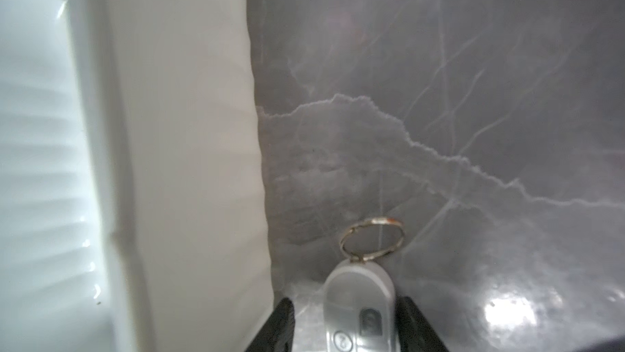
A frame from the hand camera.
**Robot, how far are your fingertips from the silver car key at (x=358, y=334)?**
about 1.2 centimetres

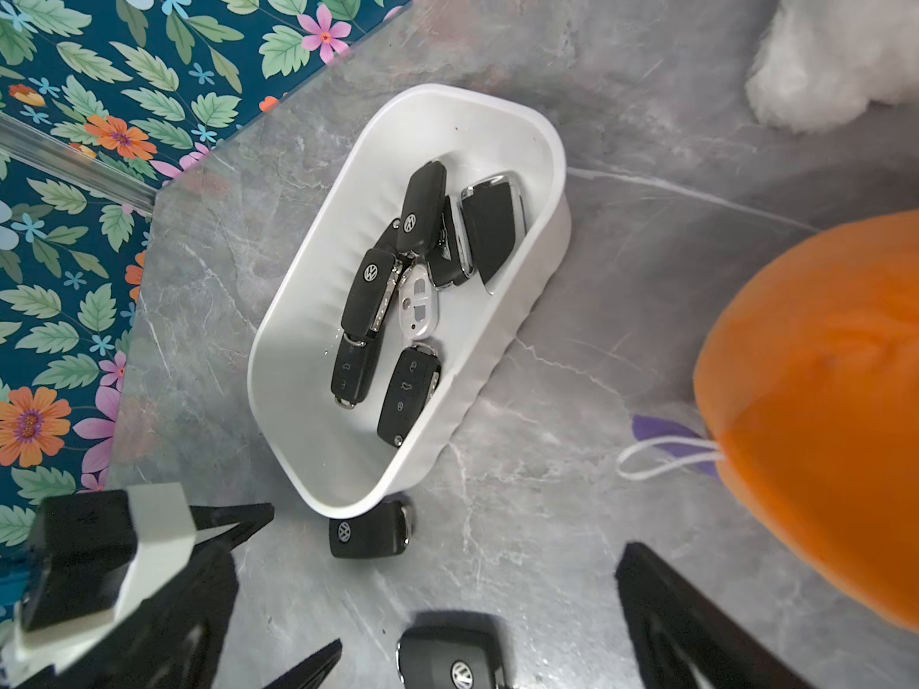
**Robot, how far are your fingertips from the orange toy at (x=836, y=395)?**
about 11.5 centimetres

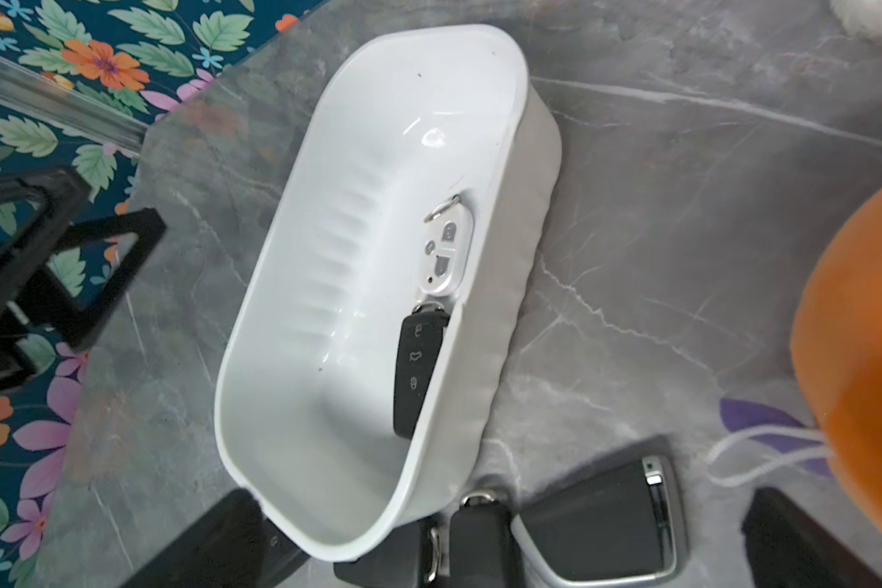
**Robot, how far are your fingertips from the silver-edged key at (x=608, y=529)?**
about 13.2 centimetres

